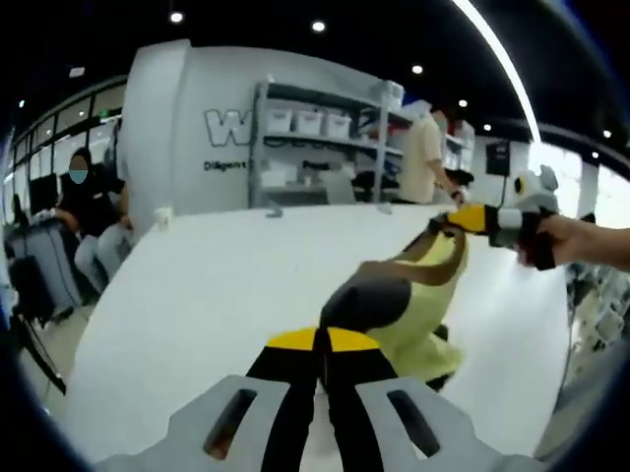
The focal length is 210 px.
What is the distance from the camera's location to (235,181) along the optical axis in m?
2.371

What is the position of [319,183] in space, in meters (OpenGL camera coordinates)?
(0.002, 0.590, -2.263)

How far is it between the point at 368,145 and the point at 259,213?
6.292ft

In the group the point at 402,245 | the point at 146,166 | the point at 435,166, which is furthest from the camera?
the point at 146,166

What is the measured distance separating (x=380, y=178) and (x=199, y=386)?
2.661 meters

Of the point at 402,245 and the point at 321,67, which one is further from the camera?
the point at 321,67

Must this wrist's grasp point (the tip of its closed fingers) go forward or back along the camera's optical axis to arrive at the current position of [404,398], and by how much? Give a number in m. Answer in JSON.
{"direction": "back", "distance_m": 0.075}

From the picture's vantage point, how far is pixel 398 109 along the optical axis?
7.914 feet

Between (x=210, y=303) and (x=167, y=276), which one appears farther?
(x=167, y=276)

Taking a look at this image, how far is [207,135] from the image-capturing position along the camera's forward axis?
2009 millimetres

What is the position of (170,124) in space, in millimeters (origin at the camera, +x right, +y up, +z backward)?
(-1562, 1186, -1563)

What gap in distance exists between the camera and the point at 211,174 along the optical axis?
2200 mm

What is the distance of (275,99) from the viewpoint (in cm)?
220.4

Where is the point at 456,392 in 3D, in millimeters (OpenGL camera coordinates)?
(185, -211, -178)

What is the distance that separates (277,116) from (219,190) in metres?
1.125

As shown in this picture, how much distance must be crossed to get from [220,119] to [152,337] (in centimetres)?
254.0

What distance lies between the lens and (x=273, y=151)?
2454mm

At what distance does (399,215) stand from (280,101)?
2199 millimetres

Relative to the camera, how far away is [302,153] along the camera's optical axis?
2641 mm

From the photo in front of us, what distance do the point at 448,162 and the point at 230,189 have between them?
3825mm

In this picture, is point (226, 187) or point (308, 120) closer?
point (308, 120)

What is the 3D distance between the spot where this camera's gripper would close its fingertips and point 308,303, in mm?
258

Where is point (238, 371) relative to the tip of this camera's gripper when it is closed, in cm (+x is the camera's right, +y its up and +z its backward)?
(-10.3, -12.5, -9.5)

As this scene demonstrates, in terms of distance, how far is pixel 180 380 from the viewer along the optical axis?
0.591ft

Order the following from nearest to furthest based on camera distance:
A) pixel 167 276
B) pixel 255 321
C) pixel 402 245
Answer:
pixel 255 321
pixel 167 276
pixel 402 245

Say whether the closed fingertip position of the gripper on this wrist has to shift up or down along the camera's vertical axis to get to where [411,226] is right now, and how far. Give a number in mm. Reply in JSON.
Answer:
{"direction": "up", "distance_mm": 98}

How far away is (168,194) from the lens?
5.958ft
